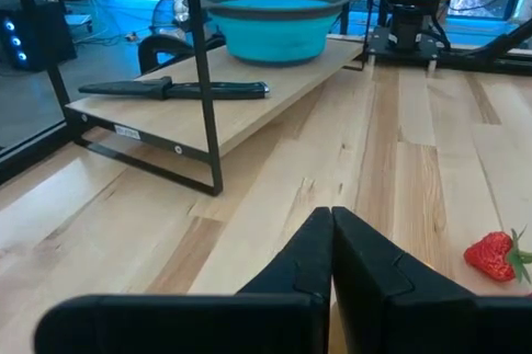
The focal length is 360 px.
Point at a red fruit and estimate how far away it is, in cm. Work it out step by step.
Position in the image: (494, 255)
Opposite edges: (511, 237), (511, 280)
Apparent span = 280 − 237 = 43 px
Actual span ≈ 2.8 cm
Distance = focal length × actual span ÷ apparent span = 360 × 2.8 ÷ 43 = 23.4 cm
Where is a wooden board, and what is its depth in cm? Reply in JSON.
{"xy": [170, 118], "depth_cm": 35.1}
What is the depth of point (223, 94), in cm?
38.8
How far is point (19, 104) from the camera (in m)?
2.461
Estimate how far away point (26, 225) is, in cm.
28.7
